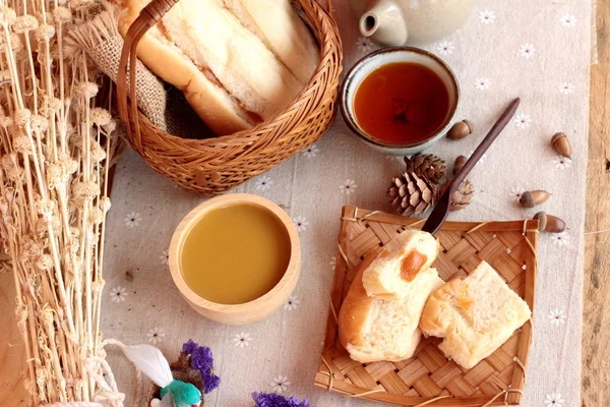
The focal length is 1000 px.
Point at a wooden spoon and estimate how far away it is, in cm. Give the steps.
Pixel: (466, 170)
Endpoints: (425, 231), (517, 98)
Size in the image = sqrt((517 - 425)^2 + (231 - 98)^2) = 162 px
Real size ≈ 11.9 cm
Depth = focal length * real size / size in the image = 1000 * 11.9 / 162 = 73.5 cm
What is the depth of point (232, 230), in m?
0.742
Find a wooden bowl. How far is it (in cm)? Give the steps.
Pixel: (246, 307)
Endpoints: (198, 206), (268, 314)
Size in the image = sqrt((268 - 198)^2 + (314 - 206)^2) = 129 px
Real size ≈ 9.3 cm
Depth = focal length * real size / size in the image = 1000 * 9.3 / 129 = 72.1 cm
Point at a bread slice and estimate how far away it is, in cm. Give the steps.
Pixel: (383, 318)
Endpoints: (347, 349), (437, 273)
Size in the image = sqrt((437 - 347)^2 + (349 - 273)^2) = 118 px
Real size ≈ 8.3 cm
Depth = focal length * real size / size in the image = 1000 * 8.3 / 118 = 70.3 cm
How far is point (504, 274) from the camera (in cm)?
73.5
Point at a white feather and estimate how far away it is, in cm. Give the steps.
Pixel: (149, 363)
Endpoints: (122, 346), (171, 382)
Size in the image = sqrt((171 - 122)^2 + (382 - 346)^2) = 61 px
Real size ≈ 4.2 cm
Depth = focal length * real size / size in the image = 1000 * 4.2 / 61 = 68.9 cm
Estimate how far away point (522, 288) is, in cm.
72.9
